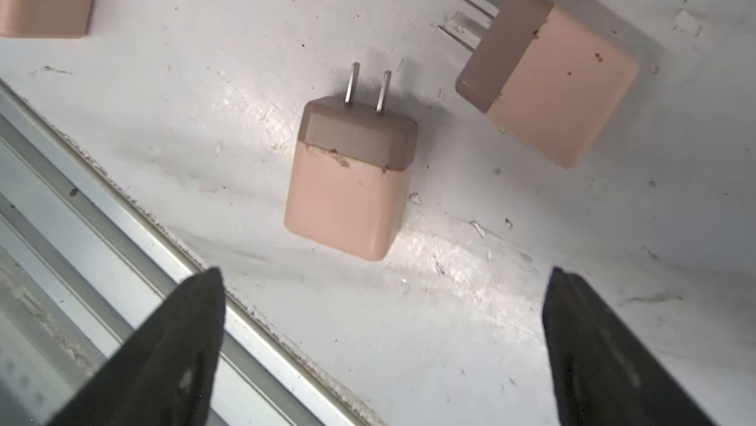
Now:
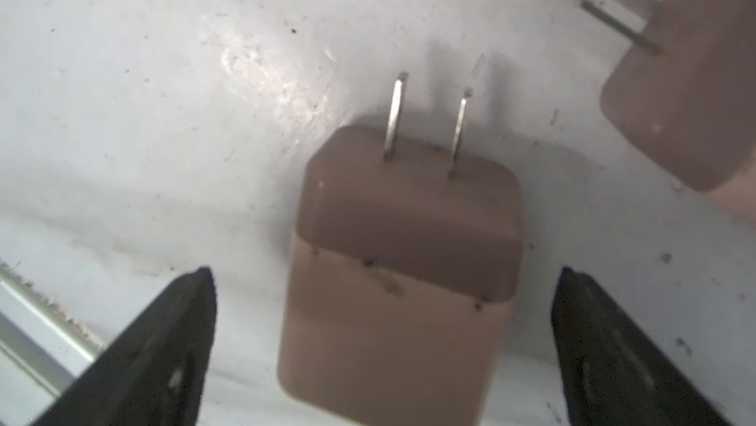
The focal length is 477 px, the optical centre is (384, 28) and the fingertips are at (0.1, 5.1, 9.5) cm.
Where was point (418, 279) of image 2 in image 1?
[356, 160]
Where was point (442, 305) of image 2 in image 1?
[367, 172]
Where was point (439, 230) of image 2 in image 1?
[367, 134]
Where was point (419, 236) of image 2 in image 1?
[357, 137]
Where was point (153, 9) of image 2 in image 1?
[226, 33]
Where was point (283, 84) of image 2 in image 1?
[295, 75]
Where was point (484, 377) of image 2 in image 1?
[389, 214]
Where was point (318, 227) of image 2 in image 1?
[308, 134]
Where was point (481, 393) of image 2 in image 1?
[390, 224]
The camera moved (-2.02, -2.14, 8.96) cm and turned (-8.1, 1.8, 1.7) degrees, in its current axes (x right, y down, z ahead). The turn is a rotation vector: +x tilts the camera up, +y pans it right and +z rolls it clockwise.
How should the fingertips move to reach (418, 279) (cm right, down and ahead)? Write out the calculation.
Match in image 1: (356, 160)
Lens distortion: small
Corrected for the turn = (356, 160) rotated by (8.1, -1.8, -1.7) degrees = (345, 91)
Shift in y = 91 - 279 = -188 px
Pixels from centre = 91 - 28 = 63 px
Depth = (focal length * move down - pixels from centre * move ahead) / shift = (477 * (-2.14) - 63 * 8.96) / (-188) = (-1020.78 - 564.48) / (-188) = -1585.26 / (-188) = 8.4 cm
Right of the camera ~ 0.6 cm
Down from the camera ~ 4.1 cm
Offset = (right, down, depth) - fingertips = (0.6, 4.1, 8.4) - (0.1, 5.1, 9.5) = (0.5, -1.0, -1.1) cm
Is that point where the fingertips would close? maybe
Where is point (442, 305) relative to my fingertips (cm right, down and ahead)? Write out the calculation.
Match in image 1: (367, 172)
Lens distortion: small
Corrected for the turn = (367, 172) rotated by (8.1, -1.8, -1.7) degrees = (356, 102)
Shift in y = 102 - 305 = -203 px
Pixels from centre = 102 - 28 = 74 px
Depth = (focal length * move down - pixels from centre * move ahead) / shift = (477 * (-2.14) - 74 * 8.96) / (-203) = (-1020.78 - 663.04) / (-203) = -1683.82 / (-203) = 8.3 cm
Right of the camera ~ 1.0 cm
Down from the camera ~ 4.5 cm
Offset = (right, down, depth) - fingertips = (1.0, 4.5, 8.3) - (0.1, 5.1, 9.5) = (0.9, -0.6, -1.2) cm
Is that point where the fingertips would close? maybe
